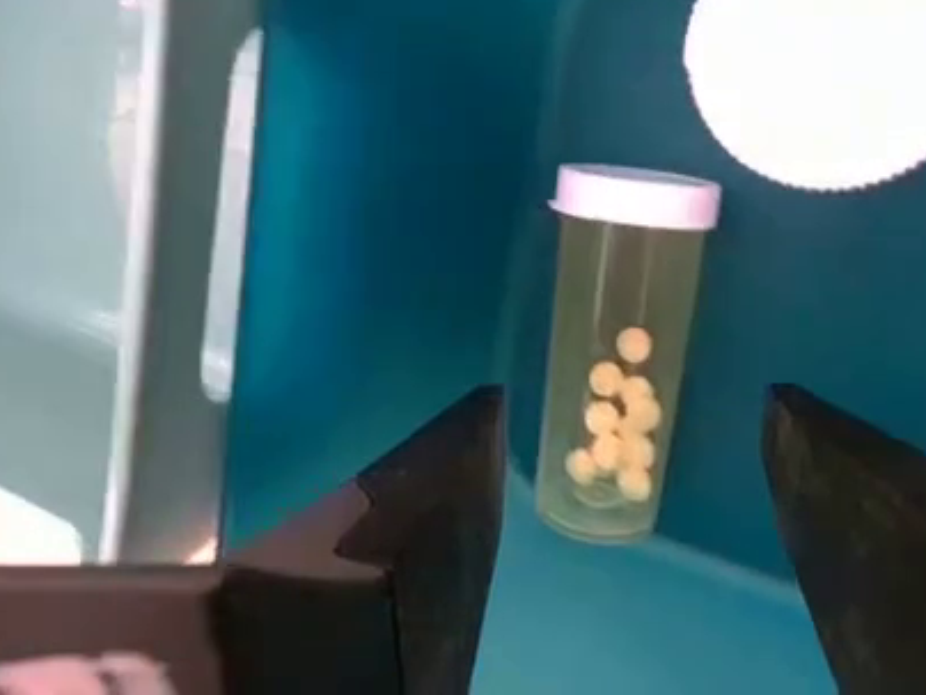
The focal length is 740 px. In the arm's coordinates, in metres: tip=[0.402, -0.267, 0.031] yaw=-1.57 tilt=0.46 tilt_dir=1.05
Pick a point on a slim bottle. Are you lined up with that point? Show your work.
Slim bottle: pixel (624, 338)
Where the gripper would land: (661, 384)
Error right in the image: about -0.006 m
Error up in the image: about 0.008 m
Image right, in the arm's axes = (cos(yaw), sin(yaw)) = (cos(-1.57), sin(-1.57)) = (0.001, -1.000)
Image up, in the arm's axes = (-sin(yaw), cos(yaw)) = (1.000, 0.001)
Move = error right * image right + error up * image up = -0.006 * (0.001, -1.000) + 0.008 * (1.000, 0.001) = (0.008, 0.006) m
New position = tip + move = (0.402, -0.267) + (0.008, 0.006) = (0.410, -0.261) m
Length of the move = sqrt(0.008^2 + 0.006^2) = 0.010 m
Lined up (within 0.02 m)? 0.010 < 0.02, so yes
